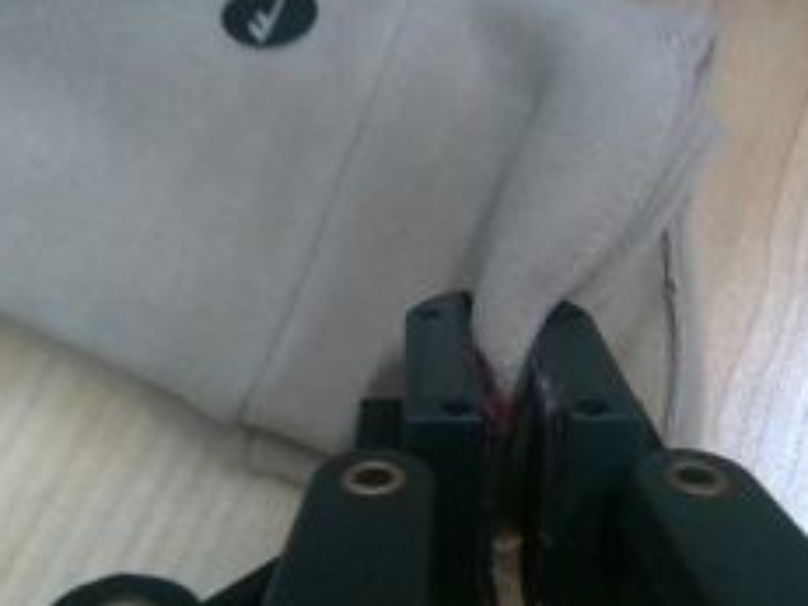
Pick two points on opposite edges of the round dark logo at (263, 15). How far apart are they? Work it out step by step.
True size ≈ 1.7 cm
Edges: (225, 15), (316, 15)
Apparent size = 316 - 225 = 91 px
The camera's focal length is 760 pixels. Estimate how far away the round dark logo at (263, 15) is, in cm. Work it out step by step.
Distance from the camera = focal length × true size / apparent size = 760 × 1.7 / 91 = 14.2 cm
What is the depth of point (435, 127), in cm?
11.9
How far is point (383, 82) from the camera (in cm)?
12.3
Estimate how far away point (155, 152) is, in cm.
12.4
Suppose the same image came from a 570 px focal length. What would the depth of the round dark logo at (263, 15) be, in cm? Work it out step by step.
Distance from the camera = focal length × true size / apparent size = 570 × 1.7 / 91 = 10.6 cm
